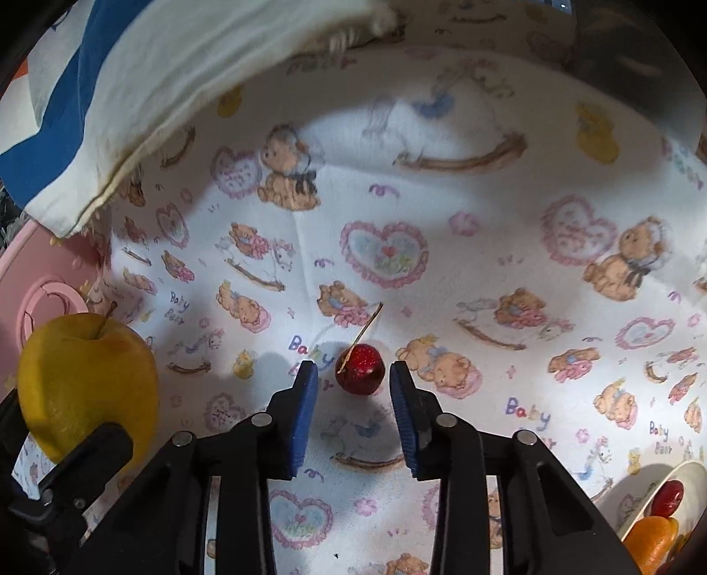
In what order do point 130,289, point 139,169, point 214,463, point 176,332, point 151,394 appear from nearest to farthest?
point 214,463
point 151,394
point 139,169
point 176,332
point 130,289

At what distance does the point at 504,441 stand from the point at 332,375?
0.099 meters

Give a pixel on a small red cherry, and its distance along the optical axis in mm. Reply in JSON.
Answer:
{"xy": [359, 369], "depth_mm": 126}

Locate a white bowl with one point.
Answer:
(689, 471)

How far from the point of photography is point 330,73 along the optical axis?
64 mm

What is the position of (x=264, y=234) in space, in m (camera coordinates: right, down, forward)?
(-0.042, -0.031, 0.121)

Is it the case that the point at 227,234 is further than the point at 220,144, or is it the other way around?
the point at 227,234

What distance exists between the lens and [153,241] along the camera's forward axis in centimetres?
15.5

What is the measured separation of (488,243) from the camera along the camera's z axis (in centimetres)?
8.2

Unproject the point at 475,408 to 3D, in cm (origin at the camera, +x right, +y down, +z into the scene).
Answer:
(6.4, 5.7, 12.5)

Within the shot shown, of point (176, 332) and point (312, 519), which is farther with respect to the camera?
point (176, 332)

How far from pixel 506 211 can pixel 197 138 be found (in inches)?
4.95

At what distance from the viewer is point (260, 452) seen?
0.218ft

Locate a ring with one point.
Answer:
[49, 301]

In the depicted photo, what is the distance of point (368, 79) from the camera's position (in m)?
0.061

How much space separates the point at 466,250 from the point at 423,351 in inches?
2.72

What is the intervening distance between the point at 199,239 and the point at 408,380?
0.445ft

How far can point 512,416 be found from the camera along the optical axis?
11.7cm

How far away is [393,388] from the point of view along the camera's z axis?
104mm

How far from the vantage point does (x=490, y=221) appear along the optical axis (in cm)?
7.6
